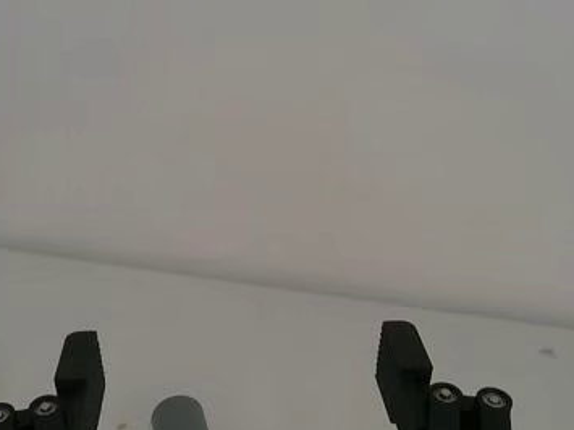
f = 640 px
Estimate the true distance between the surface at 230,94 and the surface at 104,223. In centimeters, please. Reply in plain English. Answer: Looks like 14.0 cm.
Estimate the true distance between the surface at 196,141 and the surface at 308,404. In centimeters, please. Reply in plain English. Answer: Looks like 18.4 cm.
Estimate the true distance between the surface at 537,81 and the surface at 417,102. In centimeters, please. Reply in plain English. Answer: Looks like 6.5 cm.
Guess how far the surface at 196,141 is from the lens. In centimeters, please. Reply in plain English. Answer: Estimated at 42.2 cm.
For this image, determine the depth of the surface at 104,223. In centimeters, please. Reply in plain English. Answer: Roughly 46.0 cm.
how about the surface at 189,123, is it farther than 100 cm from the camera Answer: no
